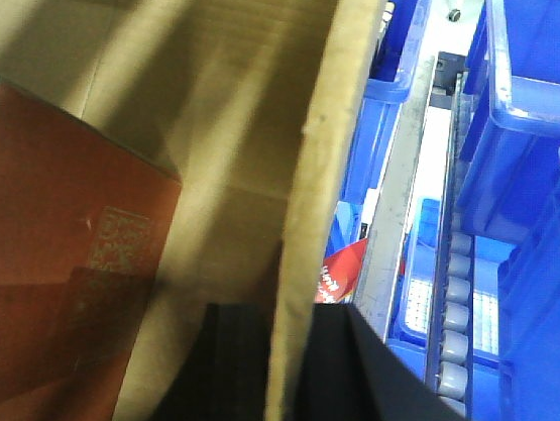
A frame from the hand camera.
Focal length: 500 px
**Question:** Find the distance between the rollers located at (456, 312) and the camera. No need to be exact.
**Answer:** 52 cm.

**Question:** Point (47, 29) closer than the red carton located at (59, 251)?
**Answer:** No.

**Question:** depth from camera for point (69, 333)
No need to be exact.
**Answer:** 22 cm.

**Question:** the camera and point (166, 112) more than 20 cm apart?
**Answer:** Yes.

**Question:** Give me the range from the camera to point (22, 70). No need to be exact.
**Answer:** 29 cm.

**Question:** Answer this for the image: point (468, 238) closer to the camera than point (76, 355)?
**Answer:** No.

